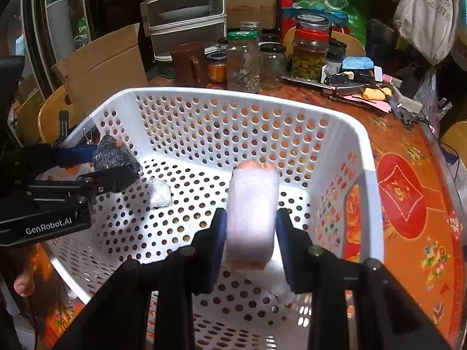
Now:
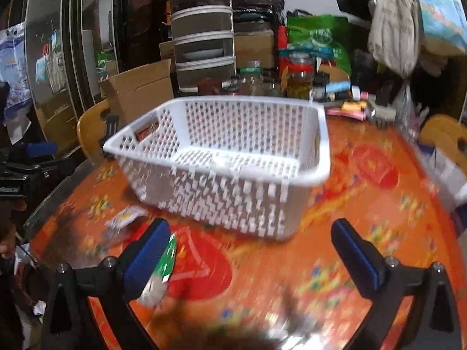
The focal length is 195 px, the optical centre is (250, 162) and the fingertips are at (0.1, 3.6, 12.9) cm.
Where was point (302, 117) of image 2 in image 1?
[325, 134]
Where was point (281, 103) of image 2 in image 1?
[289, 107]
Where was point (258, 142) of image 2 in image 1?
[247, 158]
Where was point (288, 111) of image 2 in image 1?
[300, 122]
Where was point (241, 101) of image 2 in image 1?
[218, 97]
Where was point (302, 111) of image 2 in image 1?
[326, 126]
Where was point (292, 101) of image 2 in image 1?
[309, 108]
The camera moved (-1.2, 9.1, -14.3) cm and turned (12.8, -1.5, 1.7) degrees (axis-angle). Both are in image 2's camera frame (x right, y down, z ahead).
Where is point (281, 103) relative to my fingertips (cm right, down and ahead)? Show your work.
Match in image 1: (289, 107)
Lens distortion: small
With the camera's turn undone = (289, 107) rotated by (-12.8, 1.5, -1.7) degrees = (292, 151)
Shift in y = 151 - 103 = 48 px
Pixels from centre = 151 - 162 = -11 px
Depth = (focal length * move down - pixels from centre * move ahead) / shift = (195 * 9.1 - (-11) * (-14.3)) / 48 = (1774.5 - 157.3) / 48 = 1617.2 / 48 = 33.7 cm
Right of the camera: about 5.5 cm
Down from the camera: about -10.7 cm
Offset = (right, down, depth) - fingertips = (5.5, -10.7, 33.7) - (0.1, 3.6, 12.9) = (5.4, -14.3, 20.8) cm
Between the fingers? no
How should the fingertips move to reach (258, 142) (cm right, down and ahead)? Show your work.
Match in image 1: (247, 158)
Lens distortion: small
With the camera's turn undone = (247, 158) rotated by (-12.8, 1.5, -1.7) degrees = (253, 202)
Shift in y = 202 - 142 = 60 px
Pixels from centre = 202 - 162 = 40 px
Depth = (focal length * move down - pixels from centre * move ahead) / shift = (195 * 9.1 - 40 * (-14.3)) / 60 = (1774.5 - (-572)) / 60 = 2346.5 / 60 = 39.1 cm
Right of the camera: about 1.6 cm
Down from the camera: about -4.2 cm
Offset = (right, down, depth) - fingertips = (1.6, -4.2, 39.1) - (0.1, 3.6, 12.9) = (1.5, -7.8, 26.2) cm
Between the fingers? no
